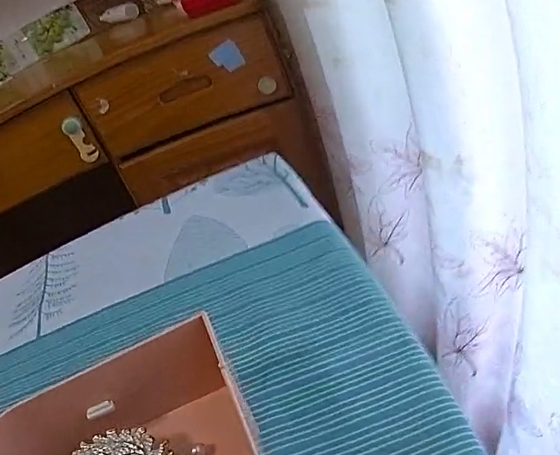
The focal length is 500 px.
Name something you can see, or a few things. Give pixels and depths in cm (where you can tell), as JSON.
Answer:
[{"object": "gold rhinestone hair comb", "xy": [112, 449], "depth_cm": 20.0}, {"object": "floral curtain", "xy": [549, 218], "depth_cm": 22.4}, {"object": "teal striped mat", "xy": [369, 398], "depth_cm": 21.9}, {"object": "peach jewelry box", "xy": [226, 365]}]

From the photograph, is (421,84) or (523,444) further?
(421,84)

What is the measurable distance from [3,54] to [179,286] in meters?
1.219

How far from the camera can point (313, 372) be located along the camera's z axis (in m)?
0.239

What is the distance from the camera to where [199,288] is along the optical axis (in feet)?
1.036

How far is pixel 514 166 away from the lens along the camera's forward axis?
386 millimetres

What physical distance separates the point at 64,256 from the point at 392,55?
0.393m

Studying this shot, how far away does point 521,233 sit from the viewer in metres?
0.431

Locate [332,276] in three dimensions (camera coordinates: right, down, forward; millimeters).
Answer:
(31, 27, 292)

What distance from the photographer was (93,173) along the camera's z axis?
87.5 cm

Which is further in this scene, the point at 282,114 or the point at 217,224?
the point at 282,114

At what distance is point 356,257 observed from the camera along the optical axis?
30.4cm

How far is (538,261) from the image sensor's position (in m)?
0.248

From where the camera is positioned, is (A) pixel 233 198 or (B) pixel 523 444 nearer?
(B) pixel 523 444

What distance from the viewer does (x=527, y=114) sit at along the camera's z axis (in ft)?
0.709

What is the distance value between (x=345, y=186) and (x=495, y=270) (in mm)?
310

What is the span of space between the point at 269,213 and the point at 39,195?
66.3cm

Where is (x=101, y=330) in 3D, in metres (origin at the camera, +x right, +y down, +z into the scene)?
(-0.117, 0.066, 0.310)
